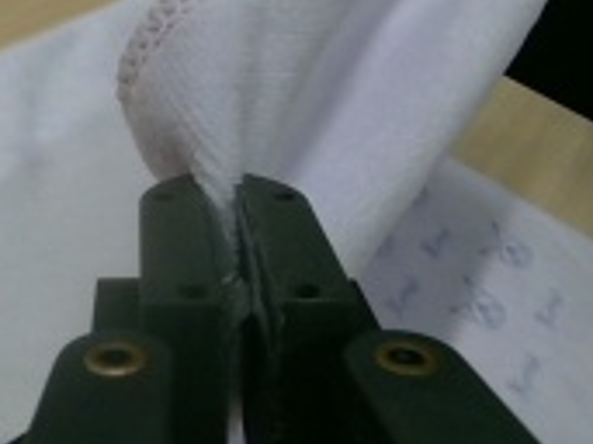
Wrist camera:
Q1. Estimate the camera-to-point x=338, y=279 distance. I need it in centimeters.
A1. 8.4

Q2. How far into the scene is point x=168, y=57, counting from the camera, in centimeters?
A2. 12.2

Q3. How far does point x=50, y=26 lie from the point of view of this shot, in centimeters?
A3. 43.4

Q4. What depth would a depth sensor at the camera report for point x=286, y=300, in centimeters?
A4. 7.9

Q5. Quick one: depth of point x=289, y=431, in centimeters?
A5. 8.1

